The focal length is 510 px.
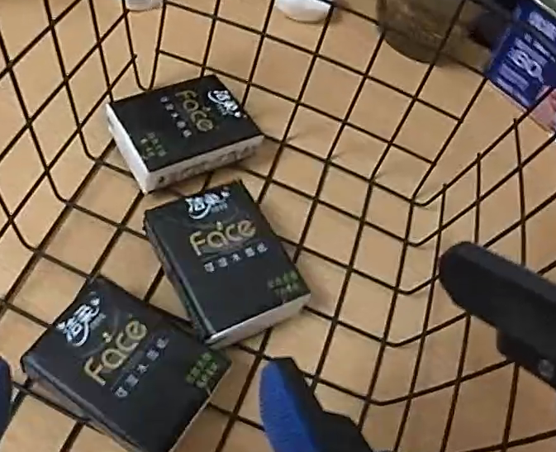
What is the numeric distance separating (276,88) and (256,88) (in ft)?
0.061

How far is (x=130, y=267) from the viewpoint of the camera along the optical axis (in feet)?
0.688

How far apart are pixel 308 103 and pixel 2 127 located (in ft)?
0.568

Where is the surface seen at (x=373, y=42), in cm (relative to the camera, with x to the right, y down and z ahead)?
(7.6, -13.2, 35.4)

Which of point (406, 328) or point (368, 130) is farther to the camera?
point (368, 130)

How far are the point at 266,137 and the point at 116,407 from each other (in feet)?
0.540

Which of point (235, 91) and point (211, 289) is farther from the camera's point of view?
point (235, 91)

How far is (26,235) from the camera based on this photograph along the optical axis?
202 millimetres

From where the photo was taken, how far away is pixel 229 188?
21.7cm

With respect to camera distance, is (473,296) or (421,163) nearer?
(473,296)

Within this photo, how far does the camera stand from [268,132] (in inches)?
10.79

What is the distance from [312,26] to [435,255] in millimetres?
185

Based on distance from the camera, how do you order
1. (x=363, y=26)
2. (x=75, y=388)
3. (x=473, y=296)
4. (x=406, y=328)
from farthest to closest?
(x=363, y=26) > (x=406, y=328) > (x=75, y=388) > (x=473, y=296)

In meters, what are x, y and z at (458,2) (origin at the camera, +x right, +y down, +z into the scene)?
(0.134, -0.149, 0.314)

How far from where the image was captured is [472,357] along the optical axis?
0.764 ft

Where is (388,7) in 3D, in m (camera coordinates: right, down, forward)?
(0.086, -0.150, 0.332)

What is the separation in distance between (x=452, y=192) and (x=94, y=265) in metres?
0.204

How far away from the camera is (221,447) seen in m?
0.181

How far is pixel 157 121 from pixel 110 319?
0.098m

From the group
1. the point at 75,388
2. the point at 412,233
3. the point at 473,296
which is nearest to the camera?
the point at 473,296

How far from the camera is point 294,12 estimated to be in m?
0.336

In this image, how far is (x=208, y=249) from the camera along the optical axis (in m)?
0.199

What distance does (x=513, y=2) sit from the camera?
0.349 metres
